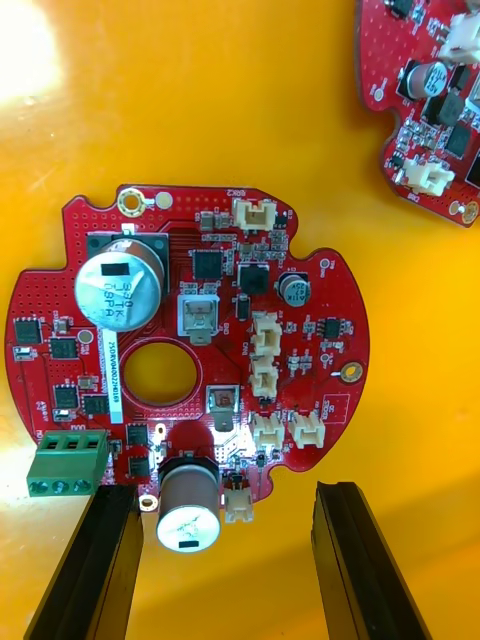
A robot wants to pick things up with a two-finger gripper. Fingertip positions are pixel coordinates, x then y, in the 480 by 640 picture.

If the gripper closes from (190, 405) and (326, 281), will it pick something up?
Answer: Yes

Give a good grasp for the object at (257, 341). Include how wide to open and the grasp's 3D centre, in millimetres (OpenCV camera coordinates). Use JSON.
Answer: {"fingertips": [[195, 357], [327, 353]], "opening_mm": 33, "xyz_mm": [8, 11, 98]}

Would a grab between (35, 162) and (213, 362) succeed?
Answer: Yes

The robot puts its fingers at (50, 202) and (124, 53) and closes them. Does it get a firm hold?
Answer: No

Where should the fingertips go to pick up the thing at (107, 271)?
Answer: [[43, 229], [203, 319]]

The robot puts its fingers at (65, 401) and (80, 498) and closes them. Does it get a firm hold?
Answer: Yes

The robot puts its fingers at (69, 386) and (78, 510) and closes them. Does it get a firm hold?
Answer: Yes

